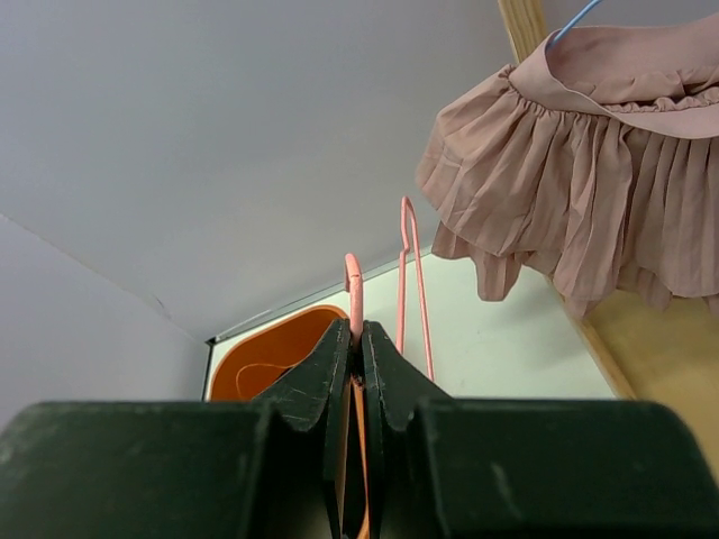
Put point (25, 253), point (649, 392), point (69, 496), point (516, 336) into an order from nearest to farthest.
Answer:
point (69, 496) → point (649, 392) → point (516, 336) → point (25, 253)

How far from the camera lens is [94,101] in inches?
26.07

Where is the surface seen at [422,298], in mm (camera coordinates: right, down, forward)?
(122, 56, 824)

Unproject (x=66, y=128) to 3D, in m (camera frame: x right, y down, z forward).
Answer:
(-0.459, -0.221, 0.691)

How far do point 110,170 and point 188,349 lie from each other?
484 mm

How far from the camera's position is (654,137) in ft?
1.136

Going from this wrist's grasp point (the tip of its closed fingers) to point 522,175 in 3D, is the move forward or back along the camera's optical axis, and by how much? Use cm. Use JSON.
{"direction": "forward", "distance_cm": 24.6}

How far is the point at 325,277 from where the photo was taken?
3.291ft

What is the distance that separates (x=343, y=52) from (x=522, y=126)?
0.365 meters

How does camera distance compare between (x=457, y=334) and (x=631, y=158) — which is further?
(x=457, y=334)

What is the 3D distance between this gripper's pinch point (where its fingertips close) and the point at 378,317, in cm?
72.7

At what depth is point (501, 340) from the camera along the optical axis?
2.317 ft

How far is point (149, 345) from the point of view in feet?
3.174

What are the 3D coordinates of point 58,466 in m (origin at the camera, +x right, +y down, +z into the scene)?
(-0.021, 0.014, 0.030)

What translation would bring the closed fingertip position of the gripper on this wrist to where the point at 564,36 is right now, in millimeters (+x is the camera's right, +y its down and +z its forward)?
(161, -196, 185)

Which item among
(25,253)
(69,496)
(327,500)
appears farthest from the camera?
(25,253)

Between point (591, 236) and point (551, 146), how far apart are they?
93 mm

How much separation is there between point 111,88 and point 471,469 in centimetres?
77.5

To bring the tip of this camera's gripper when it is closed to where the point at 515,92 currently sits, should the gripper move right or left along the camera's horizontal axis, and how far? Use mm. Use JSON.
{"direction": "right", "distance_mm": 132}

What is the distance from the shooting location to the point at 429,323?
796mm

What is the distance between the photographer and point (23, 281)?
2.531 ft

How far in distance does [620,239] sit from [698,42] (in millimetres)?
168

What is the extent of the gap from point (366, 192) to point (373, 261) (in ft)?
0.623

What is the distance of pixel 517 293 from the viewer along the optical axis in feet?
2.437

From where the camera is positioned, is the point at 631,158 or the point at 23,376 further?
the point at 23,376

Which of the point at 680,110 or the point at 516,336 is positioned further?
the point at 516,336

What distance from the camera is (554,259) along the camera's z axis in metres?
0.506
